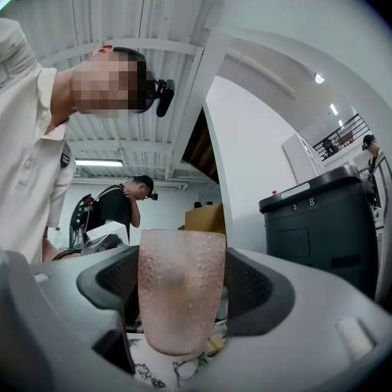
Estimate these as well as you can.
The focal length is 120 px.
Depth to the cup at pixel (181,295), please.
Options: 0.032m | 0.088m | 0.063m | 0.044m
0.088m
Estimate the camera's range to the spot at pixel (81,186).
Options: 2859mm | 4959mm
2859mm
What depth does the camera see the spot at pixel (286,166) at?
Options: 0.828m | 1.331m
1.331m
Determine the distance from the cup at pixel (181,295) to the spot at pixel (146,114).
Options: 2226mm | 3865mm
2226mm
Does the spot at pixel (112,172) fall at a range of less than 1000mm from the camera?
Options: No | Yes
No
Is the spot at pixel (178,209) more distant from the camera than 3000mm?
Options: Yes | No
Yes
